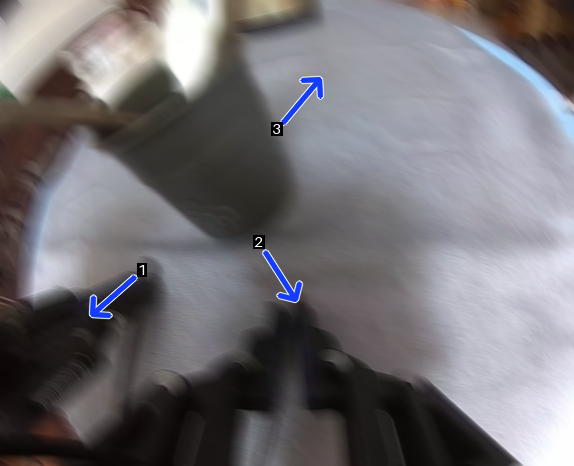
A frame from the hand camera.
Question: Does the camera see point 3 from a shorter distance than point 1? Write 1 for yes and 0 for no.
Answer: 0

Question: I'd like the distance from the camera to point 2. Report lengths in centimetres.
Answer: 12.3

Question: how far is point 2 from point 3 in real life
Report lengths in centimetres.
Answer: 19.9

